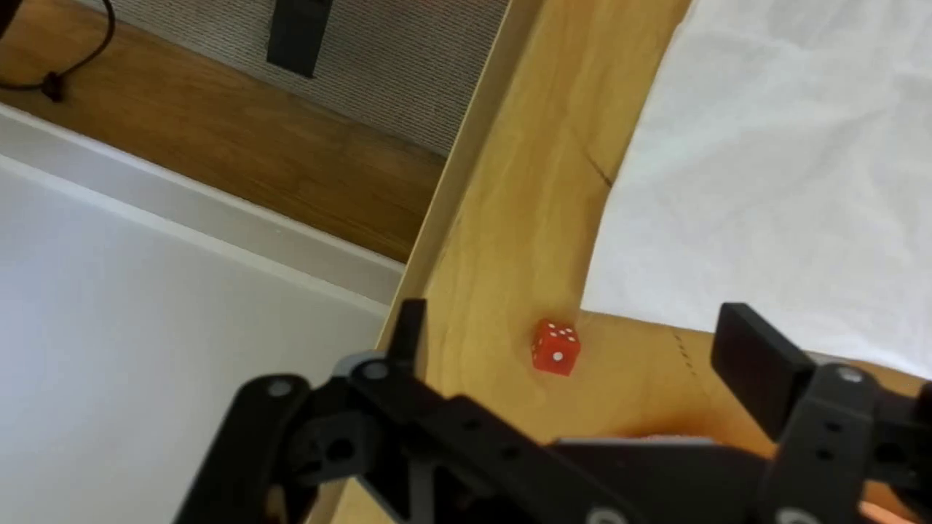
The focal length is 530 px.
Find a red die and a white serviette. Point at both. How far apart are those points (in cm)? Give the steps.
Red die: pixel (555, 348), depth: about 21.0 cm
White serviette: pixel (764, 190), depth: about 19.7 cm
Offset across the image: about 9.6 cm
Depth offset = 21.0 - 19.7 = 1.3 cm
Straight-line distance = sqrt(offset across the image^2 + depth offset^2) = sqrt(9.6^2 + 1.3^2) = 9.7 cm
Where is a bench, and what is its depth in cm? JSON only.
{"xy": [520, 225], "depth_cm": 20.6}
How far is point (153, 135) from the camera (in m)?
0.98
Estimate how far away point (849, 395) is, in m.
0.11
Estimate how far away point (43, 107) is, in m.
0.97
